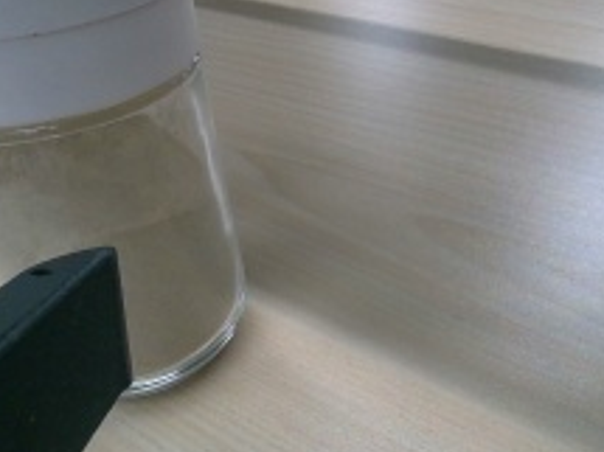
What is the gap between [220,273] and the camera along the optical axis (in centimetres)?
21.8

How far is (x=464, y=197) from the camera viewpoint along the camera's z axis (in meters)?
0.295

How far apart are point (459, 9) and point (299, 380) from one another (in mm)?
404

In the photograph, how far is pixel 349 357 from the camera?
223 mm

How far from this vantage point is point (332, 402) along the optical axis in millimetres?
208

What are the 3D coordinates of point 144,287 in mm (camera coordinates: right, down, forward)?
(-48, 19, 194)

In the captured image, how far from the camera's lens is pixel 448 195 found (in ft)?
0.977

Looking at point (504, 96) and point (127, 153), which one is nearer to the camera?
point (127, 153)

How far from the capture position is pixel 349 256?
0.268 metres

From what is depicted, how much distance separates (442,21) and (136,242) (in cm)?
39.0

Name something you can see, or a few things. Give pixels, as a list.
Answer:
- shaker (46, 99)

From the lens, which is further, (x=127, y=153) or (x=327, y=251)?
(x=327, y=251)

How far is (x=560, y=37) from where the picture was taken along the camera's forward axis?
45.0cm

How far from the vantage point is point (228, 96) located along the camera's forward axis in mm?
405

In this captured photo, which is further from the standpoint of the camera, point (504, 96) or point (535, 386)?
point (504, 96)

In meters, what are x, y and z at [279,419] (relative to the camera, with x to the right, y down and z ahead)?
(-0.007, 0.065, 0.205)

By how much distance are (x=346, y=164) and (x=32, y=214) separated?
7.32 inches

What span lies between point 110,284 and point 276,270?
0.169m
